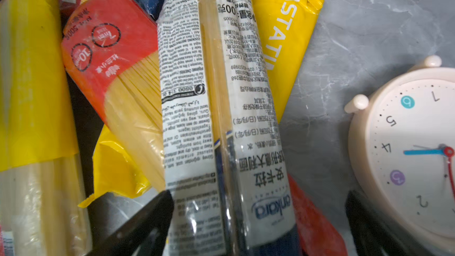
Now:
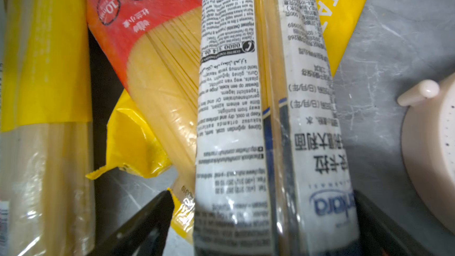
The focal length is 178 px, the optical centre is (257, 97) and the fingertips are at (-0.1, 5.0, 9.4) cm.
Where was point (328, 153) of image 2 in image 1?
[265, 169]
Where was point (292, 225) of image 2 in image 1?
[239, 230]
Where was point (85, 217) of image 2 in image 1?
[82, 236]
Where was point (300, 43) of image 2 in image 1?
[241, 81]
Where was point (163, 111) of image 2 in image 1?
[139, 143]
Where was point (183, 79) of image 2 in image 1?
[154, 114]
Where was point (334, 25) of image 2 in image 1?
[287, 47]
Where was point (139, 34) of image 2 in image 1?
[112, 78]
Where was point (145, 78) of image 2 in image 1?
[121, 116]
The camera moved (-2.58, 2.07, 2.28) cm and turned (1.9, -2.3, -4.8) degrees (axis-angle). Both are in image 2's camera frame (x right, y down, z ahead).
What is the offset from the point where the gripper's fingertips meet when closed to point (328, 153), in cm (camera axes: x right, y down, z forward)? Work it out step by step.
Same point in image 1: (265, 169)
Lens distortion: small
With the camera's turn undone = (265, 169) rotated by (-1.9, 2.3, 4.8) degrees = (266, 177)
Shift in x = 266 - 328 = -62 px
Pixels from centre = 266 - 257 = 9 px
Depth = (focal length · move right - pixels from centre · move ahead) / shift = (178 · (-2.58) - 9 · 2.28) / (-62) = (-459.24 - 20.52) / (-62) = -479.76 / (-62) = 7.7 cm
Right of the camera = (x - centre x) · depth / focal length = (328 - 257) · 7.7 / 178 = 3.1 cm
Down from the camera = (y - centre y) · depth / focal length = (153 - 97) · 7.7 / 178 = 2.4 cm
Offset = (right, down, depth) - fingertips = (3.1, 2.4, 7.7) - (-0.1, 5.0, 9.4) = (3.2, -2.6, -1.7) cm
Between the fingers? no
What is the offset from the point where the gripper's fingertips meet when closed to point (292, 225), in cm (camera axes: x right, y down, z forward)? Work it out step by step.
Same point in image 1: (239, 230)
Lens distortion: small
With the camera's turn undone = (239, 230) rotated by (-1.9, 2.3, 4.8) degrees = (234, 237)
Shift in x = 234 - 292 = -58 px
Pixels from centre = 234 - 257 = -23 px
Depth = (focal length · move right - pixels from centre · move ahead) / shift = (178 · (-2.58) - (-23) · 2.28) / (-58) = (-459.24 - (-52.44)) / (-58) = -406.8 / (-58) = 7.0 cm
Right of the camera ≈ 1.4 cm
Down from the camera ≈ 4.7 cm
Offset = (right, down, depth) - fingertips = (1.4, 4.7, 7.0) - (-0.1, 5.0, 9.4) = (1.5, -0.3, -2.4) cm
Between the fingers? maybe
